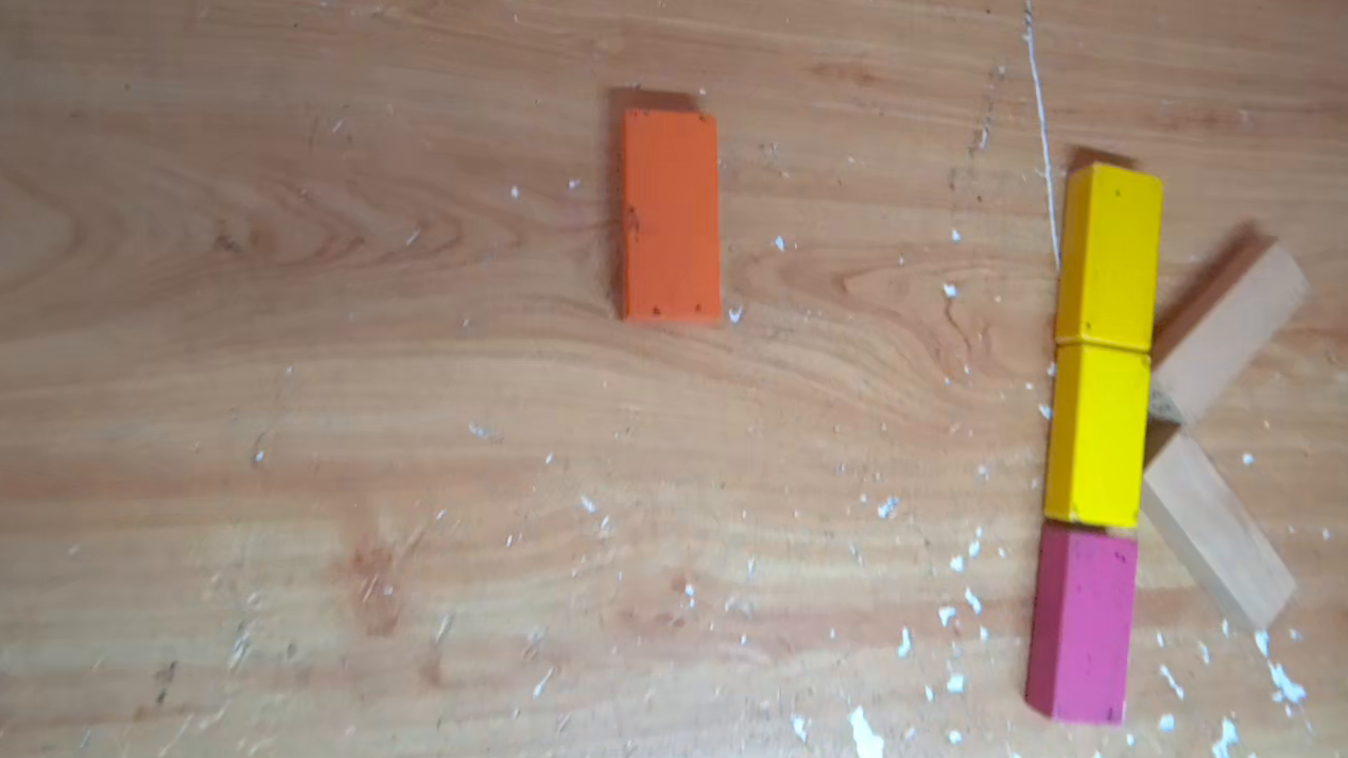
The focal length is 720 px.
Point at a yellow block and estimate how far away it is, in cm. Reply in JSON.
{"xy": [1100, 375], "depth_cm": 25.0}
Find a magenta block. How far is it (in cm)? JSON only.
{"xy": [1086, 587], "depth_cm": 24.4}
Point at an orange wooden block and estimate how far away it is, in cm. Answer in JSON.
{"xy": [668, 141], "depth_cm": 21.8}
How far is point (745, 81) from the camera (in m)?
0.24
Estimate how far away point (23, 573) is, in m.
0.19
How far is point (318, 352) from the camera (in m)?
0.21
